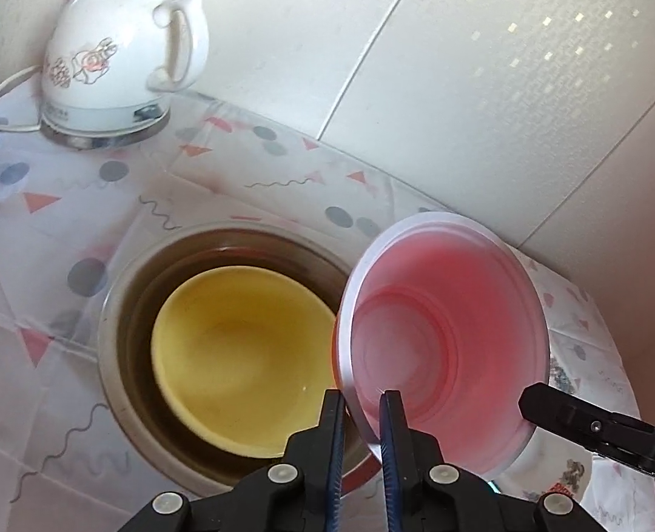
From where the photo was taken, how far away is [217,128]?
0.39 m

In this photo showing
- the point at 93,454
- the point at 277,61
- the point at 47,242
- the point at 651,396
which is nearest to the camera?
the point at 93,454

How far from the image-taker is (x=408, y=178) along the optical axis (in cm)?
51.6

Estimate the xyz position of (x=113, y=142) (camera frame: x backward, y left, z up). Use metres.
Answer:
(-0.306, 0.209, 0.124)

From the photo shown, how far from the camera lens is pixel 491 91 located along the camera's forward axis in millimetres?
411

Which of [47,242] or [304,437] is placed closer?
[304,437]

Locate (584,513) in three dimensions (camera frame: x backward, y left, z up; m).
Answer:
(-0.050, -0.052, -0.050)

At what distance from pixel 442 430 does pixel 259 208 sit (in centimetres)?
24.7

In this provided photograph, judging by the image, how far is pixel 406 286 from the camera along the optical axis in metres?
0.18

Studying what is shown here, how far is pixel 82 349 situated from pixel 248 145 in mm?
284

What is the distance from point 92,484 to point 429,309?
0.677 feet

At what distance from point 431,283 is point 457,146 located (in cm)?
36.3

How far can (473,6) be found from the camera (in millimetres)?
334

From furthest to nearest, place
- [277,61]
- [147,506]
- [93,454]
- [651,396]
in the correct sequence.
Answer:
[651,396] → [277,61] → [93,454] → [147,506]

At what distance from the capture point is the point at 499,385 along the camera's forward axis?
0.17 m

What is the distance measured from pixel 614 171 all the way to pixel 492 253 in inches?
19.96

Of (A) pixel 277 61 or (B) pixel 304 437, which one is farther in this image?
(A) pixel 277 61

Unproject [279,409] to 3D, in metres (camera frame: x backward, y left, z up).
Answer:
(-0.217, 0.031, -0.088)

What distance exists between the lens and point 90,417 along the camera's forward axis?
0.544 feet

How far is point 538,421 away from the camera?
13.6cm

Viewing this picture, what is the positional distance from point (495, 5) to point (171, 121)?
394 mm

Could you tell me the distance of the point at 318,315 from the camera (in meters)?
0.24

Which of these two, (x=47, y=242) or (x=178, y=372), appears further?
(x=47, y=242)
